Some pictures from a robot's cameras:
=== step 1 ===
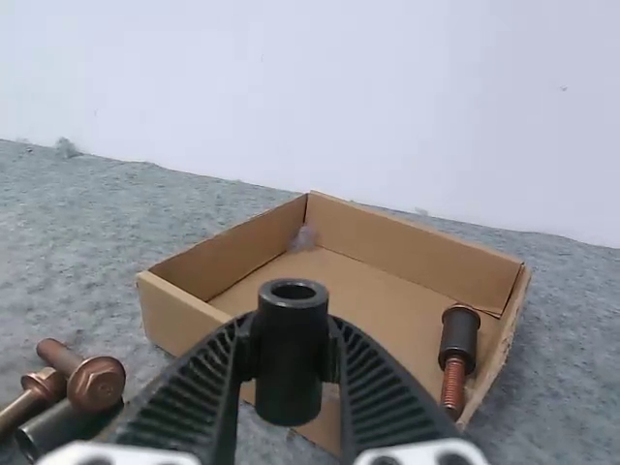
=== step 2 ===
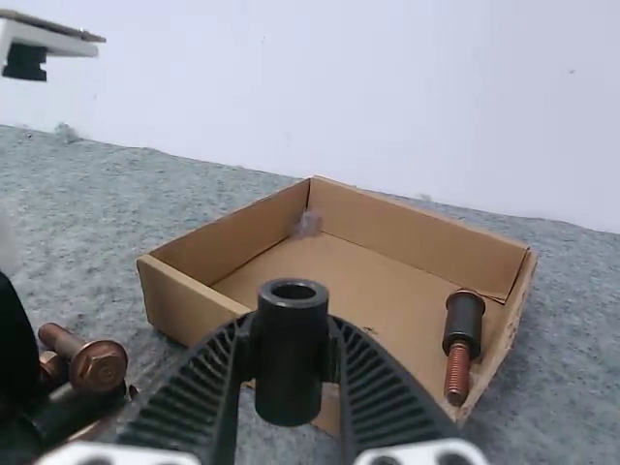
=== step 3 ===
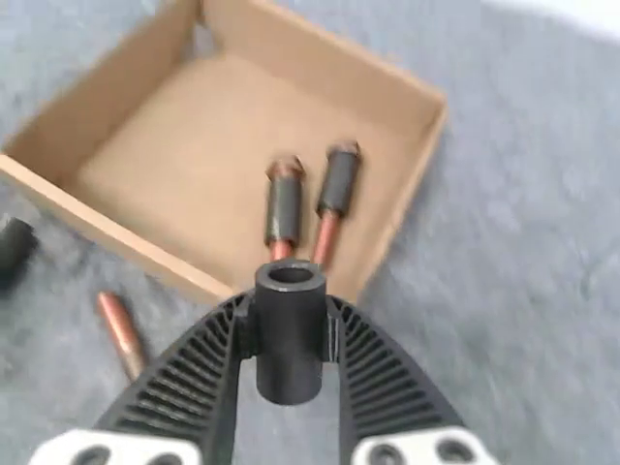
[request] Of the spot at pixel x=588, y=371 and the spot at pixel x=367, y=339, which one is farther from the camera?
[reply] the spot at pixel x=588, y=371
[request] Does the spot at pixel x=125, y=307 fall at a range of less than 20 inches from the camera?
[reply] yes
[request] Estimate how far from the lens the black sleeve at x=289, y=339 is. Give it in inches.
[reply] 5 inches
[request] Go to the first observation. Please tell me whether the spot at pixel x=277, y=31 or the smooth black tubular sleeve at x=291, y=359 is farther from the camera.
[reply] the spot at pixel x=277, y=31
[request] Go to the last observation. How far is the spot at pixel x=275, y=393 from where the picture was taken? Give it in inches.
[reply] 5 inches
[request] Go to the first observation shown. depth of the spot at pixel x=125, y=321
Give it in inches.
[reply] 10 inches
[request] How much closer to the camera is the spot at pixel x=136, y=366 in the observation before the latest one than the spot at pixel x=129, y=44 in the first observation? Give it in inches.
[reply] 9 inches
